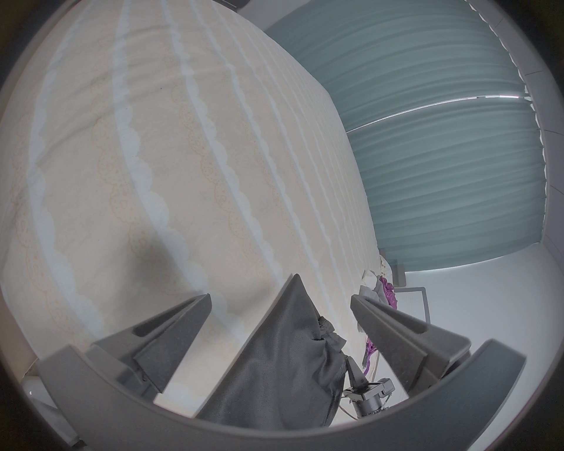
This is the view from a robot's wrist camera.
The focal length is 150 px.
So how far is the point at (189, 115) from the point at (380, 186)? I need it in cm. 162.2 centimetres
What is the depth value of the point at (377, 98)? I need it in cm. 95.9 centimetres
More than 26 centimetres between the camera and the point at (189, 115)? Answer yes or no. No
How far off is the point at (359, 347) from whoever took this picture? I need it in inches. 17.6 inches
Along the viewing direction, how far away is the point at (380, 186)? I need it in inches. 51.6 inches
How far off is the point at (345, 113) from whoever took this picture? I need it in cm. 116.2 centimetres
